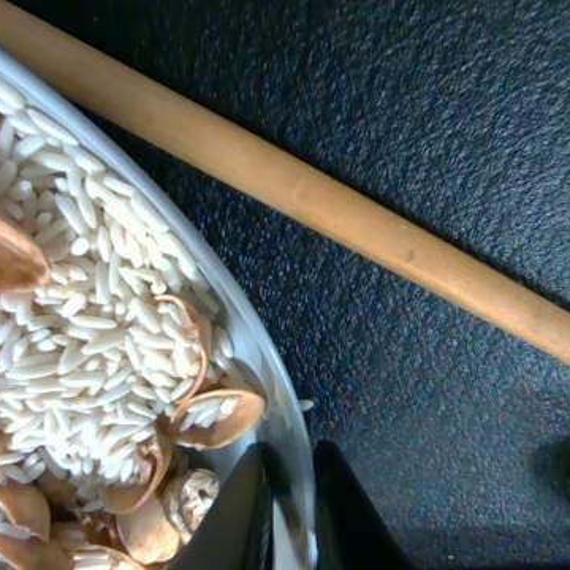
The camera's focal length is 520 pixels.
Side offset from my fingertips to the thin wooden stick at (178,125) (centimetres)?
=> 1.6 cm to the left, roughly.
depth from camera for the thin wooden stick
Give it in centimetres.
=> It's about 7.2 cm away.
